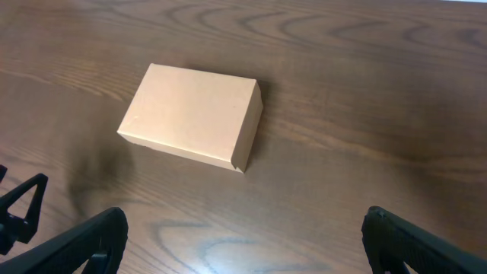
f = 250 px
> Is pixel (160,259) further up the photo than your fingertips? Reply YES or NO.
NO.
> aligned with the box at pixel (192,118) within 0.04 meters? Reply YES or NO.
NO
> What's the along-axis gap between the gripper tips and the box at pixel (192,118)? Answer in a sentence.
Depth-wise, along the approach, the box at pixel (192,118) lies in front of the fingers by 0.279 meters.
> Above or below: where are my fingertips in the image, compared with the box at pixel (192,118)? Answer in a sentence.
In the image, the fingertips are below the box at pixel (192,118).
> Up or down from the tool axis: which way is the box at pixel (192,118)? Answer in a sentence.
In the gripper's own frame, pointing straight at the box at pixel (192,118) requires the gripper to move down.
